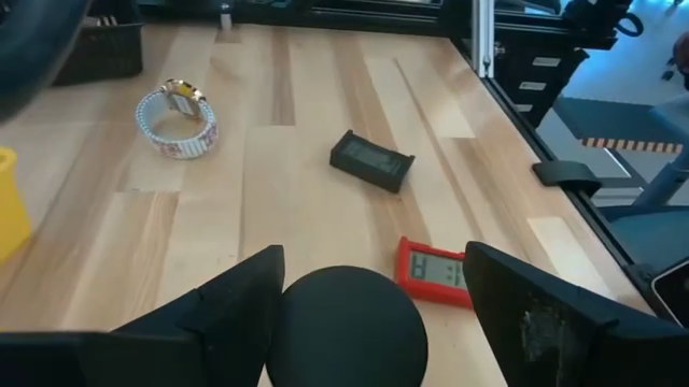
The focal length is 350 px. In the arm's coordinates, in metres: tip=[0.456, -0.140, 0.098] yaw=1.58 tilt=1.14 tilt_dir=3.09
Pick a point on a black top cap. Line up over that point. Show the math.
Black top cap: pixel (345, 328)
Where the gripper would land: (341, 375)
Gap right in the picture ≈ -0.010 m
Gap up in the picture ≈ -0.023 m, after correcting for the viewing angle (in raw pixels, the point is above the landing spot)
Picture right, in the arm's axes = (cos(yaw), sin(yaw)) = (cos(1.58), sin(1.58)) = (-0.009, 1.000)
Picture up, in the arm's axes = (-sin(yaw), cos(yaw)) = (-1.000, -0.009)
Move = gap right * picture right + gap up * picture up = -0.010 * (-0.009, 1.000) + (-0.023) * (-1.000, -0.009) = (0.023, -0.010) m
Goal = tip + move = (0.456, -0.140) + (0.023, -0.010) = (0.479, -0.150) m
Length of the move = sqrt(0.023^2 + (-0.010)^2) = 0.025 m
Lined up before moving (within 0.02 m)? 0.025 >= 0.02, so no
